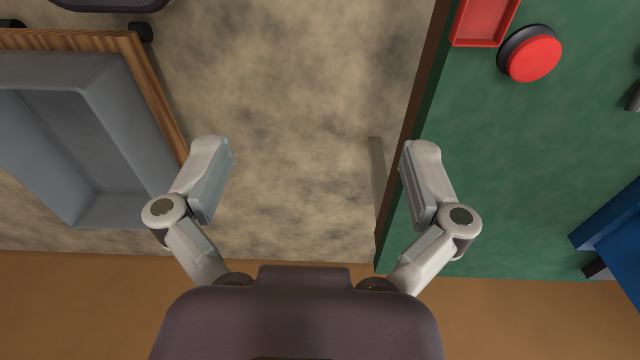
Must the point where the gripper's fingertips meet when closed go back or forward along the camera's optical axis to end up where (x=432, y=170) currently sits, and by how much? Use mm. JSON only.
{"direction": "back", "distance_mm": 19}

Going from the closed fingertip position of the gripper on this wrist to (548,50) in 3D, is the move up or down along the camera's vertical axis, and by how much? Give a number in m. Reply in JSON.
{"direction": "up", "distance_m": 0.195}

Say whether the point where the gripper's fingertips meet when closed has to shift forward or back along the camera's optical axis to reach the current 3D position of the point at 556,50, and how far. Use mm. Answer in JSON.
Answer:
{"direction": "forward", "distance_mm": 338}

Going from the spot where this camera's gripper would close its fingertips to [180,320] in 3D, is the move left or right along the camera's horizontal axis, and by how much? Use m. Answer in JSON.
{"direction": "left", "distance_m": 0.025}

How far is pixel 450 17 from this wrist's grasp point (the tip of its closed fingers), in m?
0.531

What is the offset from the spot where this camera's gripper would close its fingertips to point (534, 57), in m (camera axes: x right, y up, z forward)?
(0.352, 0.187, 0.348)

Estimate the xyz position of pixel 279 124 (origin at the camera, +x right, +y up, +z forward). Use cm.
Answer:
(-22.6, 31.0, 159.8)

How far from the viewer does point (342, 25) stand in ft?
3.968

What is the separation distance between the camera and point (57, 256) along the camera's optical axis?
2792mm

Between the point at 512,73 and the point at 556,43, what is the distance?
6.7 centimetres

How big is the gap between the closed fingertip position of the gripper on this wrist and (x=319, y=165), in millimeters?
1703

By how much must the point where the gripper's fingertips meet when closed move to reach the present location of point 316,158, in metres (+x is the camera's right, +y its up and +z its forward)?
(-0.020, 0.121, 1.657)

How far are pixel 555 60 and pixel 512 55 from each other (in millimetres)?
67

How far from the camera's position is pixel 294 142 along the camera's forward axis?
168.9 centimetres

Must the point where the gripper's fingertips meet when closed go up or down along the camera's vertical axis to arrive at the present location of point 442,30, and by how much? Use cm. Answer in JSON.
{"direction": "up", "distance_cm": 28.4}

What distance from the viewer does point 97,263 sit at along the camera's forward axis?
9.006ft

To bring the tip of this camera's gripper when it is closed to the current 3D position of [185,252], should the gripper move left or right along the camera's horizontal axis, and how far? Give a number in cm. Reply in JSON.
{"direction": "left", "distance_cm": 3.6}

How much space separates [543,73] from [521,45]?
0.220 feet

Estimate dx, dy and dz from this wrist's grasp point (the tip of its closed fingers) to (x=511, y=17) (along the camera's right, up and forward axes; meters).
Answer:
(0.298, 0.239, 0.323)

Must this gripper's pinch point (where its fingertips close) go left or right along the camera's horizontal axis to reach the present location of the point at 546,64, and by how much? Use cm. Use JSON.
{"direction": "right", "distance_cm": 37.7}
